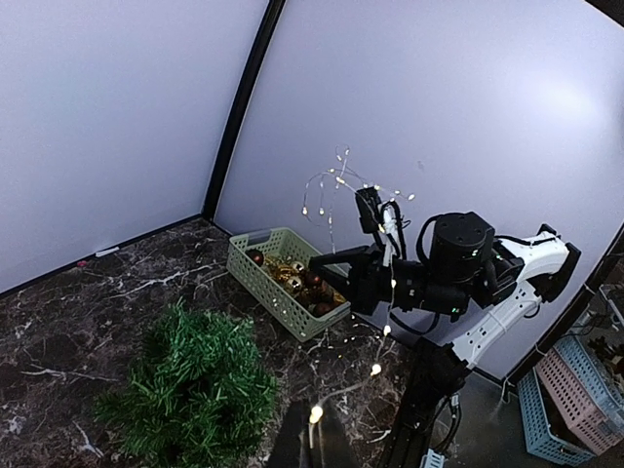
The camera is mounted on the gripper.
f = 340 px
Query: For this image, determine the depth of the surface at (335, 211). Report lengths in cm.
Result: 85.0 centimetres
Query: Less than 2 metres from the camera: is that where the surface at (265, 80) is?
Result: yes
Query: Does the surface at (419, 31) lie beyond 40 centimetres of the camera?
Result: yes
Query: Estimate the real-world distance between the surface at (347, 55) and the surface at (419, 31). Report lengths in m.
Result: 0.182 metres
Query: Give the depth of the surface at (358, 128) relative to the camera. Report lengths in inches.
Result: 30.0 inches
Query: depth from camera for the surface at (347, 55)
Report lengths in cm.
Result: 71.5 centimetres
